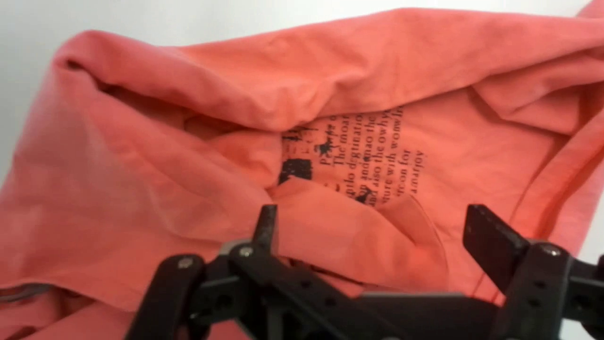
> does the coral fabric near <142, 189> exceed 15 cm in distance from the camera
Yep
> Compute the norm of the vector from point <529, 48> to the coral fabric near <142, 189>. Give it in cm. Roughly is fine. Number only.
25
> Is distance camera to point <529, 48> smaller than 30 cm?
Yep
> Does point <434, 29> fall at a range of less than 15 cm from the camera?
Nope
